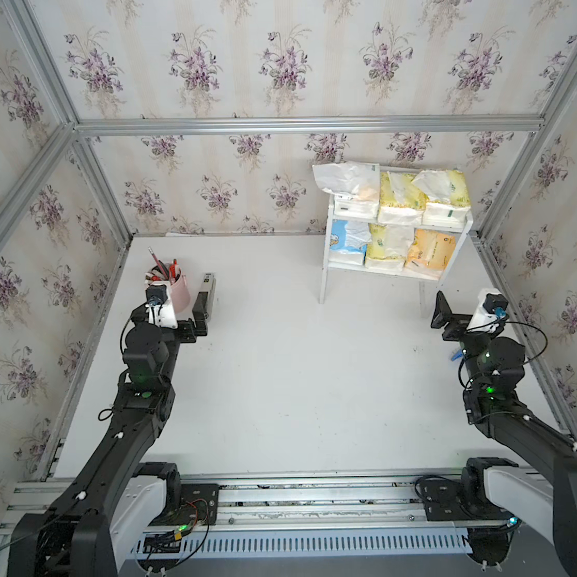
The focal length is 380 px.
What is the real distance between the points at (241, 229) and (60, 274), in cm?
53.1
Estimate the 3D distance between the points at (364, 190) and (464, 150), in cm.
46.2
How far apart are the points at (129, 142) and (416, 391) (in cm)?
97.1
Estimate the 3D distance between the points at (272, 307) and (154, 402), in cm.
49.7
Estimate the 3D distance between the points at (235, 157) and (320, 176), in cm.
35.1
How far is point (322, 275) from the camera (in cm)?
95.7
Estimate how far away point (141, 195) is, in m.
1.141
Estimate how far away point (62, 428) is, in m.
0.889
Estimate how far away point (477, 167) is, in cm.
109.3
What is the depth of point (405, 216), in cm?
75.7
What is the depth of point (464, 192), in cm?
79.0
